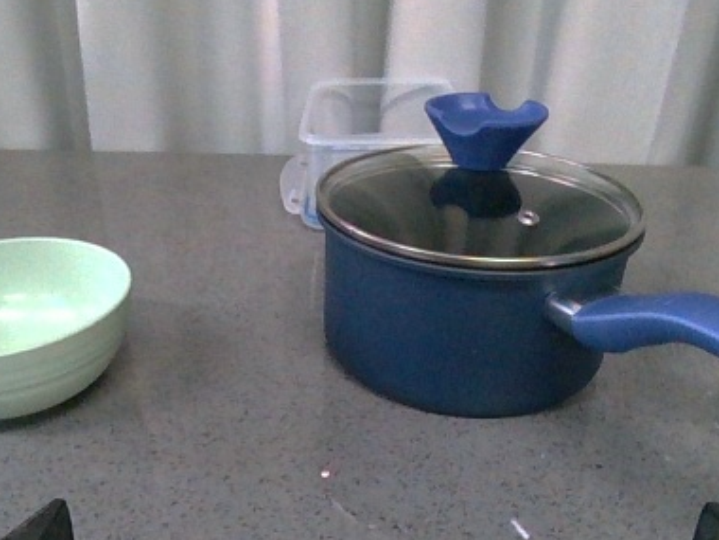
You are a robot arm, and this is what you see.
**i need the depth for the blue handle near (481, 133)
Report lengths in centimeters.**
The estimated depth of the blue handle near (481, 133) from the camera is 36.6 cm.

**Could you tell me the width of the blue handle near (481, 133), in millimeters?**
Width-wise, the blue handle near (481, 133) comes in at 47 mm.

